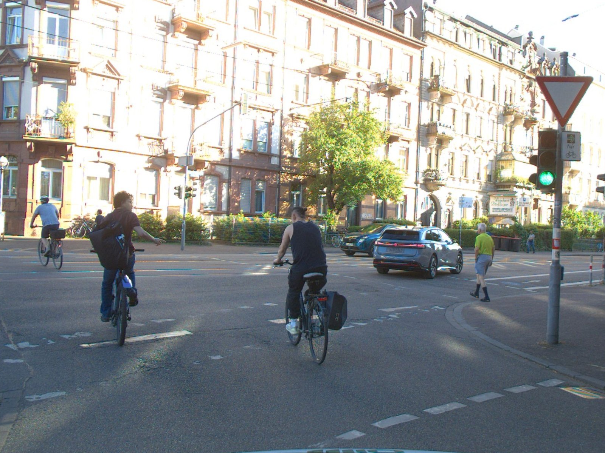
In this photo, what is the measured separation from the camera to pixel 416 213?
165ft

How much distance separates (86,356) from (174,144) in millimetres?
29053

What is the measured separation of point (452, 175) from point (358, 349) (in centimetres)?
4783

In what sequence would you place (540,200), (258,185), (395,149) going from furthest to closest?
(540,200) → (395,149) → (258,185)

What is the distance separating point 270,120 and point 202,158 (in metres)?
6.40

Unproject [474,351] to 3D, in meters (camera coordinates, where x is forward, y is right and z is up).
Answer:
(8.26, 2.35, -1.63)

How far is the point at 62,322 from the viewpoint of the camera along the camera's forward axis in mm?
8441

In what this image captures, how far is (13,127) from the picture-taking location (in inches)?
1223

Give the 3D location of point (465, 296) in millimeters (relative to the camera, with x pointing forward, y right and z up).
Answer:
(15023, 4040, -1659)

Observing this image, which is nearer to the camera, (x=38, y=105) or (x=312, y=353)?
(x=312, y=353)

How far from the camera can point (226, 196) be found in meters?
37.6

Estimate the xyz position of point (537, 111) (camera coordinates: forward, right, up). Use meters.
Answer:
(61.84, 24.12, 11.22)

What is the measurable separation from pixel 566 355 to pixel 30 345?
6807 millimetres

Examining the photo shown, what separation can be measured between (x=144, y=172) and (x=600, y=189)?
84.9 ft

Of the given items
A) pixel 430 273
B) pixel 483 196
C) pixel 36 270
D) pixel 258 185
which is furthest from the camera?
pixel 483 196

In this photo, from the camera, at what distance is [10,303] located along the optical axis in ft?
31.9

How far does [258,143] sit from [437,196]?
19835mm

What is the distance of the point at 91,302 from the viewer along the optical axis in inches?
400

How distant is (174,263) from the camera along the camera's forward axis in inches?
769

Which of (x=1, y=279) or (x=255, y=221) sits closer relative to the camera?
(x=1, y=279)

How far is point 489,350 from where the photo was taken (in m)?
8.39

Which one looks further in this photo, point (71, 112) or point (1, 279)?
point (71, 112)

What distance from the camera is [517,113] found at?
58679mm
